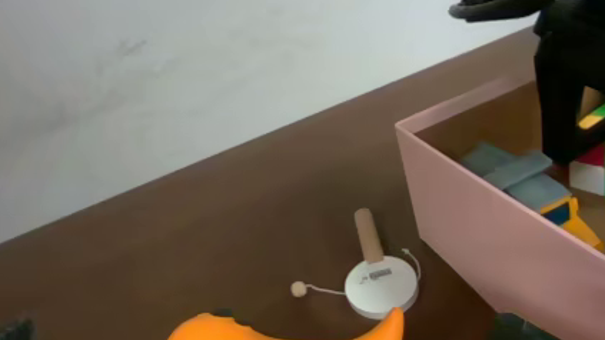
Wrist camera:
(1) Which is the far one, the point at (x=188, y=189) or the point at (x=462, y=246)?
A: the point at (x=462, y=246)
B: the point at (x=188, y=189)
Solution: B
(2) Which is the far one, the point at (x=228, y=200) or the point at (x=213, y=155)?
A: the point at (x=213, y=155)
B: the point at (x=228, y=200)
Solution: A
(3) Which is the far one, the point at (x=384, y=270) or the point at (x=29, y=180)?
A: the point at (x=29, y=180)
B: the point at (x=384, y=270)
Solution: A
(4) How far away from the viewer does the point at (x=130, y=102) sit?
A: 153.4 cm
B: 93.7 cm
C: 57.3 cm
Solution: C
(5) how far away is the point at (x=188, y=189) from the point at (x=462, y=246)
A: 101.2 cm
B: 60.6 cm
C: 21.8 cm
D: 36.4 cm
Solution: D
